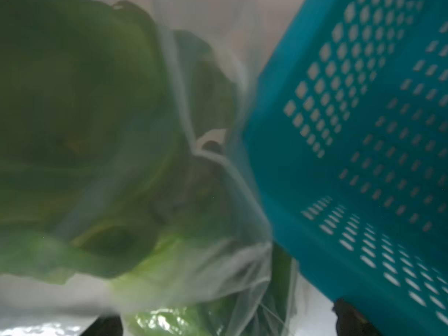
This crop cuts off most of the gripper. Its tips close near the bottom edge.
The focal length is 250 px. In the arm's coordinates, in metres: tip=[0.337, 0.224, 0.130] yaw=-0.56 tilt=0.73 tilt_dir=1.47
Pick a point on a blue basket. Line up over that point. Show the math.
Blue basket: pixel (374, 143)
Going straight down, the gripper lands at: (279, 273)
Error right in the image ≈ 0.075 m
Error up in the image ≈ 0.094 m
Image right, in the arm's axes = (cos(yaw), sin(yaw)) = (cos(-0.56), sin(-0.56)) = (0.847, -0.531)
Image up, in the arm's axes = (-sin(yaw), cos(yaw)) = (0.531, 0.847)
Move = error right · image right + error up · image up = 0.075 · (0.847, -0.531) + 0.094 · (0.531, 0.847) = (0.113, 0.040) m
Goal = tip + move = (0.337, 0.224) + (0.113, 0.040) = (0.450, 0.264) m
Length of the move = √(0.113² + 0.040²) = 0.120 m
Lined up already (within 0.02 m)? 0.120 ≥ 0.02, so no
